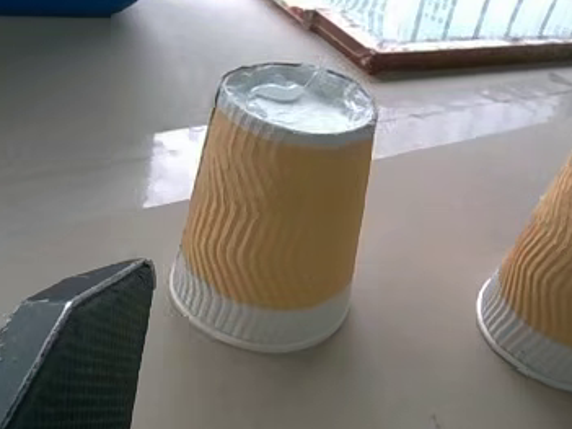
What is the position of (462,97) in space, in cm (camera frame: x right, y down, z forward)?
(12.3, -8.2, 44.6)

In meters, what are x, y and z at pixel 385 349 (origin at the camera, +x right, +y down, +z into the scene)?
(0.037, 0.051, 0.237)

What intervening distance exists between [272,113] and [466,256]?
0.14 meters

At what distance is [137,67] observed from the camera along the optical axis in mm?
399

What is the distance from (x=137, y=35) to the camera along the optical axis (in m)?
0.44

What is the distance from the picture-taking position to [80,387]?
0.08m

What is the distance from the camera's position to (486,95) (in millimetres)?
457

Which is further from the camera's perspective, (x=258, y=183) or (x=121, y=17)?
(x=121, y=17)

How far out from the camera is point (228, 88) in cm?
20.2

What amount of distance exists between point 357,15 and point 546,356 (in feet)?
1.12

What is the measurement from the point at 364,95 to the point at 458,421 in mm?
115

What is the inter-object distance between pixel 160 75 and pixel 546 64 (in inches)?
13.06

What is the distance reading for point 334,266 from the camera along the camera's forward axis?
21.9cm

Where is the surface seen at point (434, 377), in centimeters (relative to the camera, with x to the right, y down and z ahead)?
(5.4, 6.0, 22.9)

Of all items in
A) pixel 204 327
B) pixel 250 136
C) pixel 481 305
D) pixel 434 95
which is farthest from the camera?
pixel 434 95

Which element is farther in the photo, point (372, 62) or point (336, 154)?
point (372, 62)

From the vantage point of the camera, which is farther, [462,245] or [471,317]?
[462,245]

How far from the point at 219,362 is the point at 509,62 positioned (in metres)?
0.40

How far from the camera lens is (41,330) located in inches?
2.88

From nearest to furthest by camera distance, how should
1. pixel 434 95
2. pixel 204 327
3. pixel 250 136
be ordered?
pixel 250 136, pixel 204 327, pixel 434 95

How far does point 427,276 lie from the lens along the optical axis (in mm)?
277

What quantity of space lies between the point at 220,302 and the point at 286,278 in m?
0.03

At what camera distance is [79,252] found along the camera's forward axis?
254mm
